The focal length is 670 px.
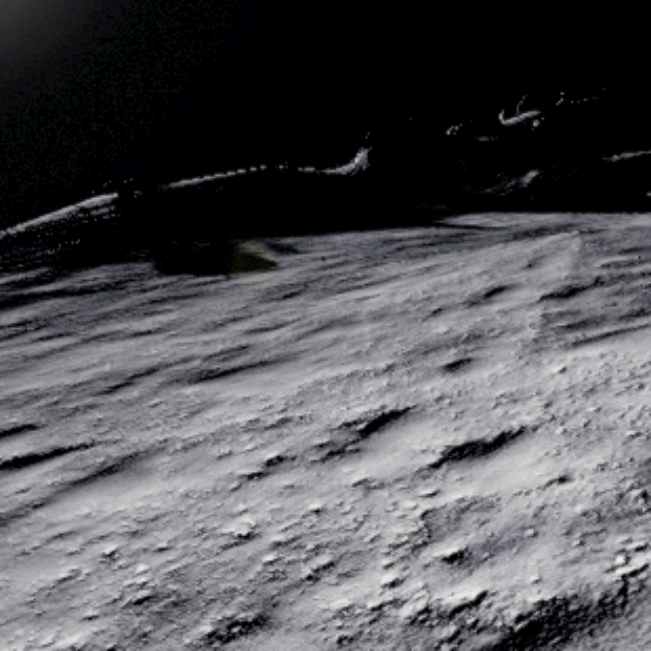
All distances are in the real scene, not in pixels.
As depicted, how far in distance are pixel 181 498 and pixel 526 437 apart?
2.27 meters

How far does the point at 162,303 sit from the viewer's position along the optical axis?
12761mm

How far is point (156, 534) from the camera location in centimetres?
397

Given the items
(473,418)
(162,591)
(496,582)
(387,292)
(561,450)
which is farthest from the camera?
(387,292)

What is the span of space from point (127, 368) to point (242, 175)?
19960mm

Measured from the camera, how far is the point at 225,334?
9619 mm

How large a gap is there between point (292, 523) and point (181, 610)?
2.66 ft

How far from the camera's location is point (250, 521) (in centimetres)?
384

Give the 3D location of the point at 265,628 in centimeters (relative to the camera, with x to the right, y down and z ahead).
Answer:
(-25, 131, 279)

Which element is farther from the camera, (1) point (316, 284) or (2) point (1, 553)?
(1) point (316, 284)

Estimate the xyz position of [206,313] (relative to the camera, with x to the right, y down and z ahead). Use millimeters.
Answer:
(-1940, -144, 11273)

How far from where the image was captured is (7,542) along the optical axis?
14.4ft

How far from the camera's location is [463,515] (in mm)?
3307

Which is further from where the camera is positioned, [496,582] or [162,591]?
[162,591]

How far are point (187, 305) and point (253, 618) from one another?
9.73m

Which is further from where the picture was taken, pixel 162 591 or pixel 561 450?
pixel 561 450

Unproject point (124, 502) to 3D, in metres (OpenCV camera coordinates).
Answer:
(-1.37, 1.23, 4.59)

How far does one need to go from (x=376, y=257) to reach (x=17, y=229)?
1655cm

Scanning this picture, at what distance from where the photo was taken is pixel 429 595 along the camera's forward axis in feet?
8.80

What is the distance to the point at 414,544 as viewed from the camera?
3.16 m

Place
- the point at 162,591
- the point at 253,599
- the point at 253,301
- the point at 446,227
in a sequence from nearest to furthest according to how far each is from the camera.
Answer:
1. the point at 253,599
2. the point at 162,591
3. the point at 253,301
4. the point at 446,227

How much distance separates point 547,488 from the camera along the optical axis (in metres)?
3.34

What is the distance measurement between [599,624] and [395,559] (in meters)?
1.09
